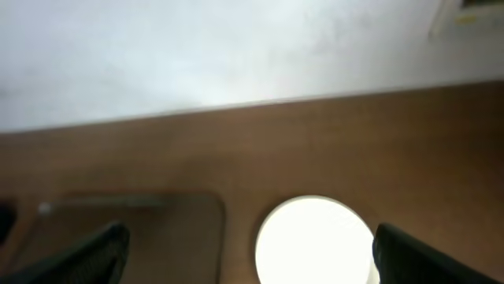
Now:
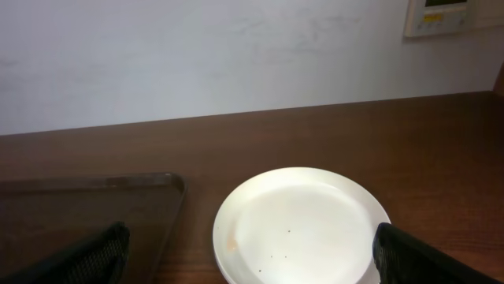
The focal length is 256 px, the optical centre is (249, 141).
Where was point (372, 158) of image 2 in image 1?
[379, 175]
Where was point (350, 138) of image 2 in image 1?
[362, 147]
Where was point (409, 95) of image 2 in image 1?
[425, 85]
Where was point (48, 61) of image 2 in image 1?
[72, 69]
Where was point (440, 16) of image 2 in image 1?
[476, 15]
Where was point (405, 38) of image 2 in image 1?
[431, 36]
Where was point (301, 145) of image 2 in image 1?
[318, 155]
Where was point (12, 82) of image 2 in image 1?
[42, 87]
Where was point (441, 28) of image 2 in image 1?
[473, 27]
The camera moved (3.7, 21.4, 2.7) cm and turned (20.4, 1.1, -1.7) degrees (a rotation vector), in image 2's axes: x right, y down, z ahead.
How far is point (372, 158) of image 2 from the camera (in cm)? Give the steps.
Match in image 1: (379, 175)
Lens distortion: small
Without the rotation = (379, 175) rotated by (-20.4, -1.1, 1.7) degrees = (386, 280)
Shift in y = 280 - 158 = 122 px
Pixels from centre = 280 - 141 = 139 px
Depth = (focal length * move down - pixels from centre * move ahead) / shift = (256 * 21.4 - 139 * 2.7) / 122 = (5478.4 - 375.3) / 122 = 5103.1 / 122 = 41.8 cm
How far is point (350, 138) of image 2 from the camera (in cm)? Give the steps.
Match in image 1: (362, 147)
Lens distortion: small
Without the rotation = (362, 147) rotated by (-20.4, -1.1, 1.7) degrees = (363, 246)
Shift in y = 246 - 138 = 108 px
Pixels from centre = 246 - 141 = 105 px
Depth = (focal length * move down - pixels from centre * move ahead) / shift = (256 * 21.4 - 105 * 2.7) / 108 = (5478.4 - 283.5) / 108 = 5194.9 / 108 = 48.1 cm
